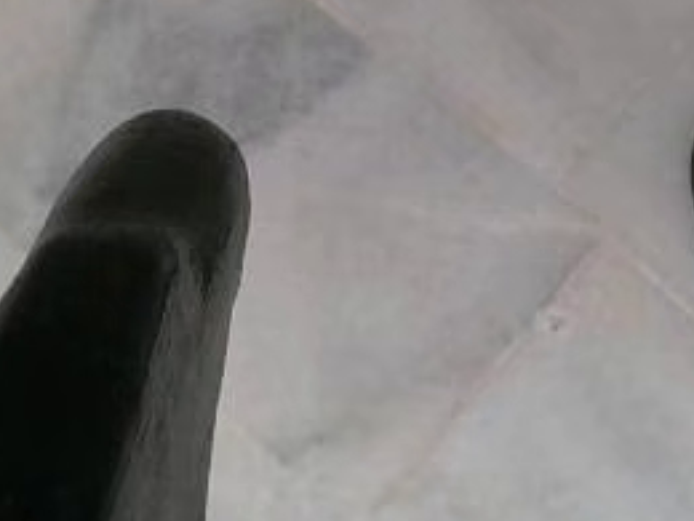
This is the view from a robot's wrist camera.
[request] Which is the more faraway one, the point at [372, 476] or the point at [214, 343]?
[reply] the point at [372, 476]
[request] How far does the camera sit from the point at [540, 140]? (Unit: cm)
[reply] 59.4 cm
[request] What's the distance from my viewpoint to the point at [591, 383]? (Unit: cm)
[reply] 61.3 cm
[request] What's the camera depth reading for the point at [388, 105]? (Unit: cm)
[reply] 61.1 cm
